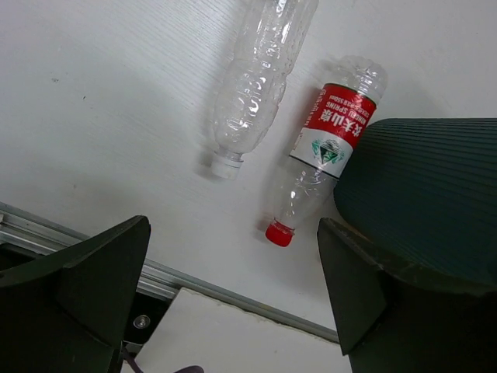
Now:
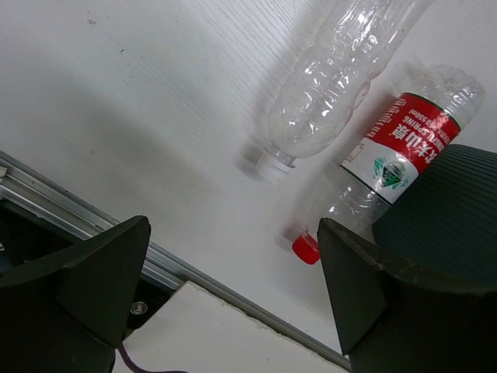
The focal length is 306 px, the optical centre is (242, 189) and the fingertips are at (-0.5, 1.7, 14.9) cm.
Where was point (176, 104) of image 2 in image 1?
[137, 132]
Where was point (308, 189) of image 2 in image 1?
[267, 181]
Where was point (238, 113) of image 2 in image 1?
[189, 128]
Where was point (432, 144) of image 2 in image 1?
[354, 120]
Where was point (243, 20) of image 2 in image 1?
[178, 54]
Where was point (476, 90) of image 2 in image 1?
[377, 70]
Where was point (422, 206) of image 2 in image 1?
[364, 174]
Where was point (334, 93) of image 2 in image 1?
[258, 94]
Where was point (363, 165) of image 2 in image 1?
[305, 149]
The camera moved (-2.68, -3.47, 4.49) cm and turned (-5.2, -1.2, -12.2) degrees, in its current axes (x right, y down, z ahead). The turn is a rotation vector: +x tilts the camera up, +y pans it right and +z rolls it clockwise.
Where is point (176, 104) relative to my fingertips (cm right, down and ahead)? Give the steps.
Match in image 1: (137, 132)
Lens distortion: small
Without the rotation = (137, 132) rotated by (5.2, 1.2, 12.2) degrees = (159, 83)
Shift in y = 83 − 104 = -21 px
Pixels from centre = 83 − 189 = -106 px
Depth = (focal length × move down − pixels from centre × move ahead) ÷ shift = (306 × (-3.47) − (-106) × 4.49) ÷ (-21) = (-1061.82 − (-475.94)) ÷ (-21) = -585.88 ÷ (-21) = 27.9 cm
Right of the camera = (x − centre x) × depth ÷ focal length = (176 − 242) × 27.9 ÷ 306 = -6.0 cm
Down from the camera = (y − centre y) × depth ÷ focal length = (104 − 189) × 27.9 ÷ 306 = -7.8 cm
From the fingertips = (right, down, depth) − fingertips = (-6.0, -7.8, 27.9) − (-0.5, 1.7, 14.9) = (-5.5, -9.5, 13.0) cm
Between the fingers? no
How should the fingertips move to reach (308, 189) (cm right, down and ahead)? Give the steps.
Match in image 1: (267, 181)
Lens distortion: small
Without the rotation = (267, 181) rotated by (5.2, 1.2, 12.2) degrees = (278, 159)
Shift in x = 278 − 308 = -30 px
Pixels from centre = 278 − 242 = 36 px
Depth = (focal length × move right − pixels from centre × move ahead) ÷ shift = (306 × (-2.68) − 36 × 4.49) ÷ (-30) = (-820.08 − 161.64) ÷ (-30) = -981.72 ÷ (-30) = 32.7 cm
Right of the camera = (x − centre x) × depth ÷ focal length = (308 − 242) × 32.7 ÷ 306 = 7.1 cm
Down from the camera = (y − centre y) × depth ÷ focal length = (189 − 189) × 32.7 ÷ 306 = 0.0 cm
From the fingertips = (right, down, depth) − fingertips = (7.1, 0.0, 32.7) − (-0.5, 1.7, 14.9) = (7.6, -1.7, 17.8) cm
Between the fingers? no
